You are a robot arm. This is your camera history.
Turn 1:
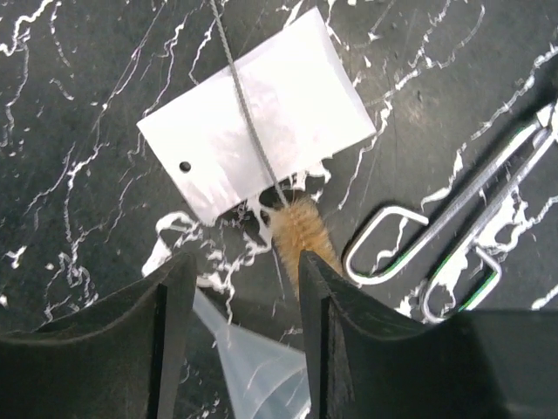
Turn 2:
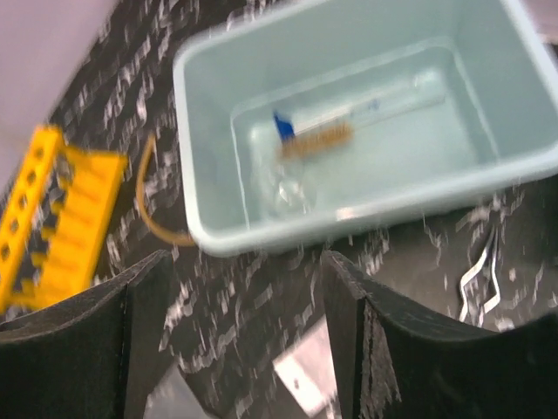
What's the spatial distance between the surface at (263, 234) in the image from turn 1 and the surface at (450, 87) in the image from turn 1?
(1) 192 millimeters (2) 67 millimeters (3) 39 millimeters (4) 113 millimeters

(4)

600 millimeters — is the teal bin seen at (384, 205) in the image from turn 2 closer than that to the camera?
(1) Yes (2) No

(1)

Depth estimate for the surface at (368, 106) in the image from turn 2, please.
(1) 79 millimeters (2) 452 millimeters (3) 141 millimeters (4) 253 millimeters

(2)

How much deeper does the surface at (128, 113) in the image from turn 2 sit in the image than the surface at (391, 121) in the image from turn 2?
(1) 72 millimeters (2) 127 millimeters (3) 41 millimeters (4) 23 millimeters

(2)

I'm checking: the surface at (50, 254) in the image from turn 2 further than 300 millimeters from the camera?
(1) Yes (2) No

(1)

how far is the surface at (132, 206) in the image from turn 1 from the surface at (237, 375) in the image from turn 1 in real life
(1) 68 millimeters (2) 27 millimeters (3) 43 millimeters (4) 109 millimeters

(4)

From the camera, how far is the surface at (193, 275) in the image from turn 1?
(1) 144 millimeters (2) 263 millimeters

(1)

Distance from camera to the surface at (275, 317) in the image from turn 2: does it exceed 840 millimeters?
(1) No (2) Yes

(1)

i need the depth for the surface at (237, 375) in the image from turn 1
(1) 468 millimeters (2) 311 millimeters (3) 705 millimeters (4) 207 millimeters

(4)

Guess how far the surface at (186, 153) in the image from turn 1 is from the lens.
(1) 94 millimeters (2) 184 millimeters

(2)

